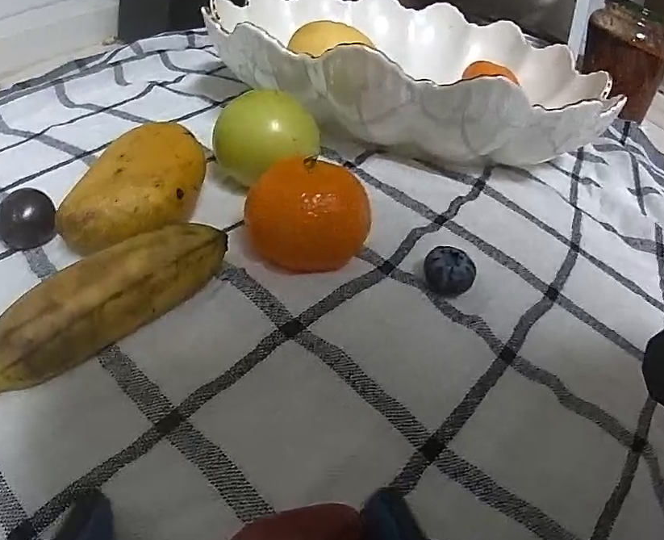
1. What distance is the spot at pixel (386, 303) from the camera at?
18.3 centimeters.
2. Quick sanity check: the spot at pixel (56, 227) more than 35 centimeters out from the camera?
No.
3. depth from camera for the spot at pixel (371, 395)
14.9 centimeters.
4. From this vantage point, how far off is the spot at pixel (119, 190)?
17.2 centimeters.
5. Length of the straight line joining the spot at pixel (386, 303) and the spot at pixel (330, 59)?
11.9 centimeters.
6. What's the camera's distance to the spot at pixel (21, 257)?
18.1 centimeters.
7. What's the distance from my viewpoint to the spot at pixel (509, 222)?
24.6 centimeters.
